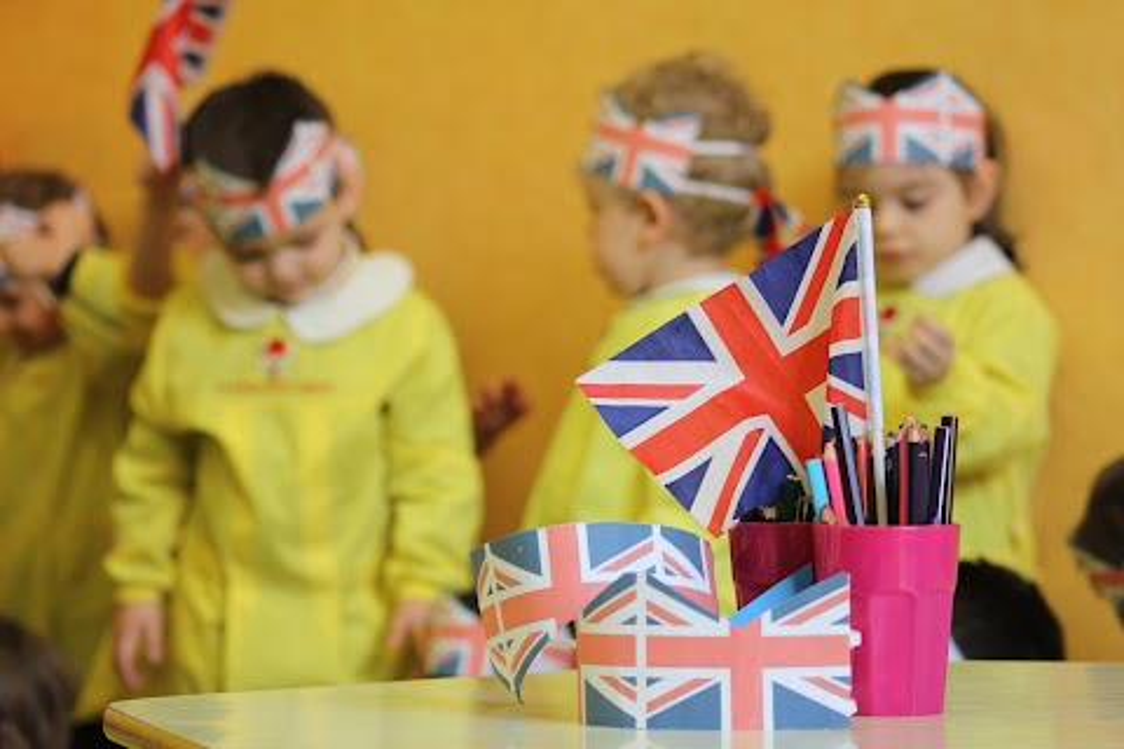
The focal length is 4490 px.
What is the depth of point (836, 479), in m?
2.58
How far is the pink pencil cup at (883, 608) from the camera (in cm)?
256.6
